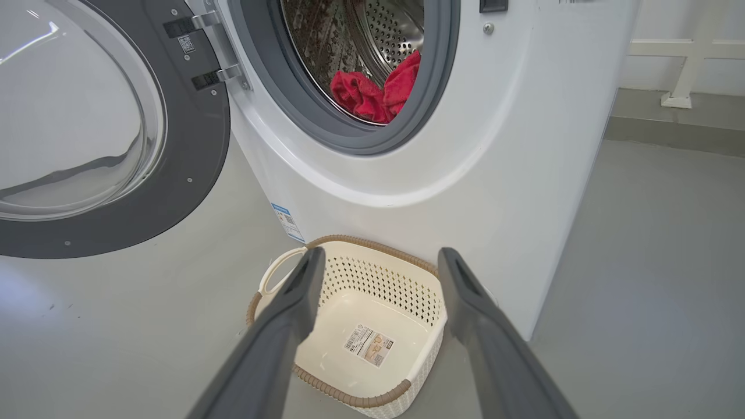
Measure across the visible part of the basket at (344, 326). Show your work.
Physical span ~ 23.4 cm
Endpoints: (314, 387), (385, 246)
Span in pixels = sqrt((385 - 314)**2 + (387 - 246)**2) = 158 px
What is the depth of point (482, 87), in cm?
25.4
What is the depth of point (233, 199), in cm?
101.5
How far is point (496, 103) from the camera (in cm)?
25.1
